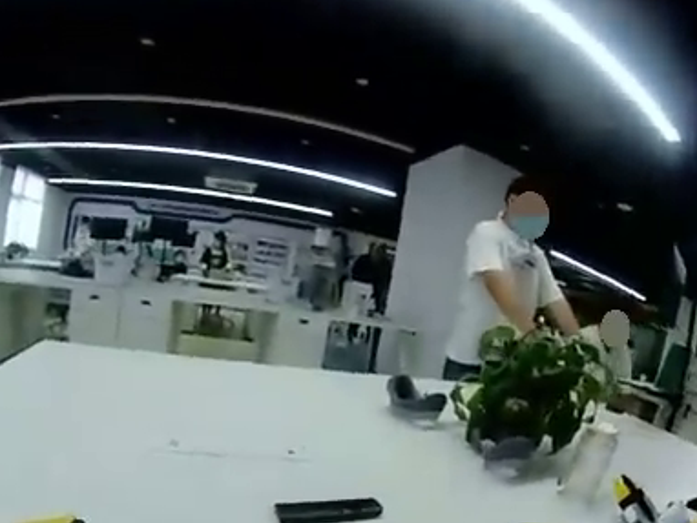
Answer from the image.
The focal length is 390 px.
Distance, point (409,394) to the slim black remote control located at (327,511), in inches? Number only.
20.0
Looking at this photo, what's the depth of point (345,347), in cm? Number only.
257.7
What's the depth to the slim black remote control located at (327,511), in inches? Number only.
16.4
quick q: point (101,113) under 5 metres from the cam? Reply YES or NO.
YES
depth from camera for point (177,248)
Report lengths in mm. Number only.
3861
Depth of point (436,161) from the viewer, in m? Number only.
2.684
